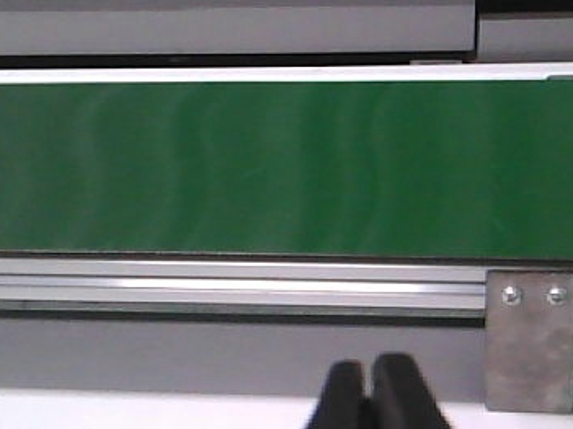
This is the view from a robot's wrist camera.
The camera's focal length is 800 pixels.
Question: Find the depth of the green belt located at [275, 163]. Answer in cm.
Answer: 35.4 centimetres

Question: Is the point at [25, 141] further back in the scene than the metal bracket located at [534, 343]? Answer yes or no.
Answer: Yes

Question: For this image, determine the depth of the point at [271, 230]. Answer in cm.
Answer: 31.1 centimetres

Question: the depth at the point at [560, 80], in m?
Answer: 0.388 metres

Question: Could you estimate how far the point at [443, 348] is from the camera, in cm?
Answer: 34.8 centimetres

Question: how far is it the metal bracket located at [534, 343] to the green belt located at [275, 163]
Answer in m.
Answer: 0.136 metres

